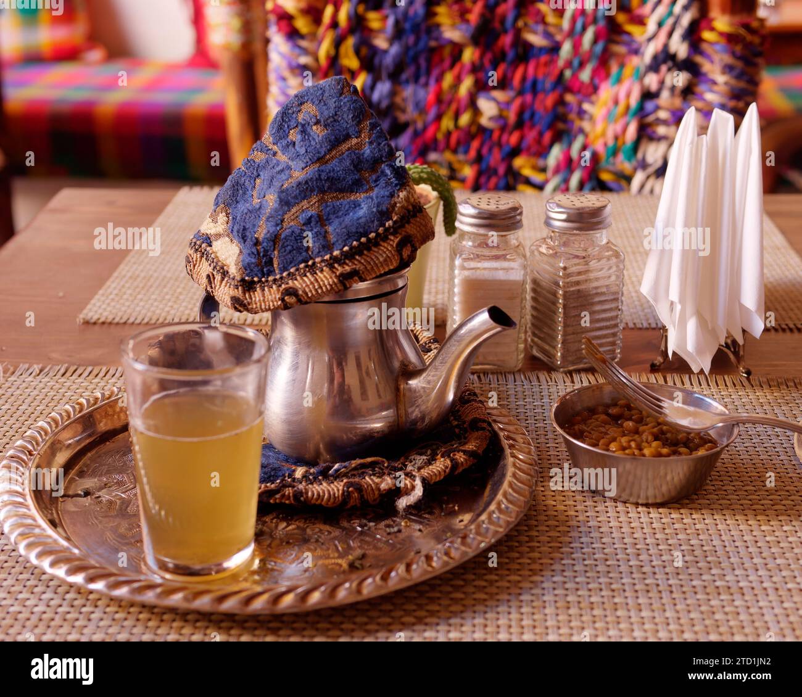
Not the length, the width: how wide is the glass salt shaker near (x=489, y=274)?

4.4 cm.

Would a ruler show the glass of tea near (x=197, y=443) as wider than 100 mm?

No.

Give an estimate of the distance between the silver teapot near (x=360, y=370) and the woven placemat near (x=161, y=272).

34.3 cm.

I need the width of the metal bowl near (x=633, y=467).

8.1 cm.

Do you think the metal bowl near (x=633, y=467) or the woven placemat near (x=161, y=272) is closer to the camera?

The metal bowl.

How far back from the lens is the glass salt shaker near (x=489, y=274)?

81.9 cm.

